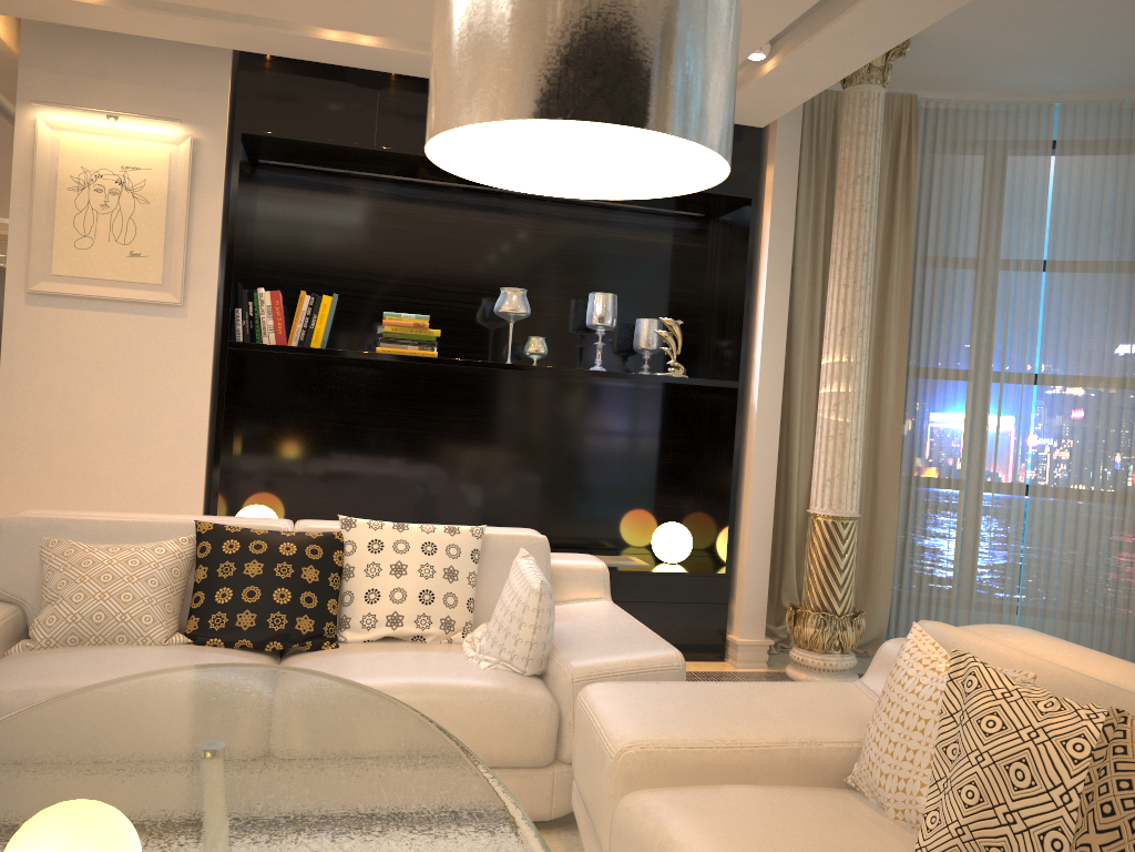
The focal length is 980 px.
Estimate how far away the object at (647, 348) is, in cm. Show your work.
Endpoints: (647, 317), (647, 374)
Real size ≈ 29.7 cm
Apparent size = 374 − 317 = 57 px
Depth = focal length × real size / apparent size = 980 × 29.7 / 57 = 510.6 cm
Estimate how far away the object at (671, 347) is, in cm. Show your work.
Endpoints: (669, 317), (672, 376)
Real size ≈ 29.5 cm
Apparent size = √((672 − 669)² + (376 − 317)²) = 59 px
Depth = focal length × real size / apparent size = 980 × 29.5 / 59 = 490.0 cm
